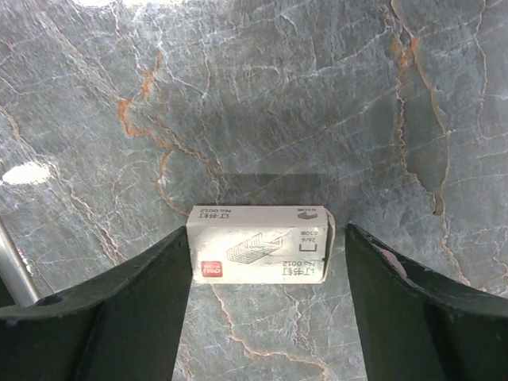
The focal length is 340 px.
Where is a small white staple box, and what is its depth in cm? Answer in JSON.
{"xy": [256, 244], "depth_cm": 13.2}
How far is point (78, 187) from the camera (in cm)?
14.1
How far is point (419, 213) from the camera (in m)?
0.148
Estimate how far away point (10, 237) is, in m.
0.152
